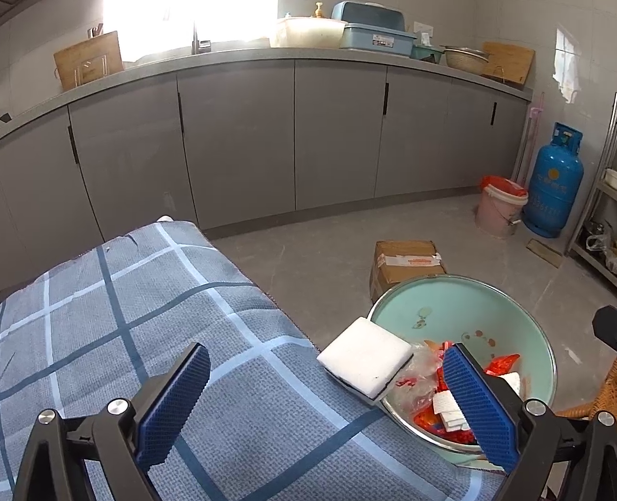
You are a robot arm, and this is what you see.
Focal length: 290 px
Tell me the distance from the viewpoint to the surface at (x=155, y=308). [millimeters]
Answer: Approx. 283 mm
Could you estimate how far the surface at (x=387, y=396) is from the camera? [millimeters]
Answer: Approx. 210 mm
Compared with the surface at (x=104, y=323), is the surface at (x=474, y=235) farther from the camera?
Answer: Yes
